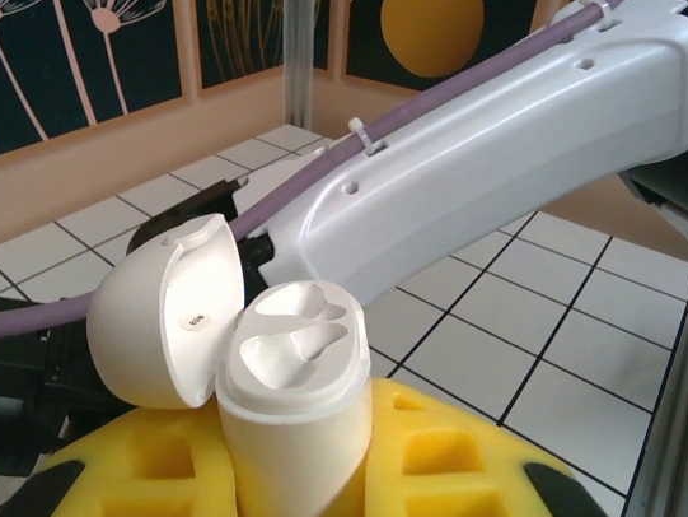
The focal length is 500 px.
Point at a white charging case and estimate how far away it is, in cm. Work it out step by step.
Pixel: (294, 389)
Edges: (135, 250), (359, 470)
Apparent size = sqrt((359 - 135)**2 + (470 - 250)**2) = 314 px
True size ~ 4.2 cm
Distance from the camera = focal length * true size / apparent size = 500 * 4.2 / 314 = 6.7 cm
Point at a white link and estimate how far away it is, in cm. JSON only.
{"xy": [481, 172], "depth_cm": 18.2}
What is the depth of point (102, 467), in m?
0.062
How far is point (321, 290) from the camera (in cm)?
8.8
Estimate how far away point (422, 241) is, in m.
0.191
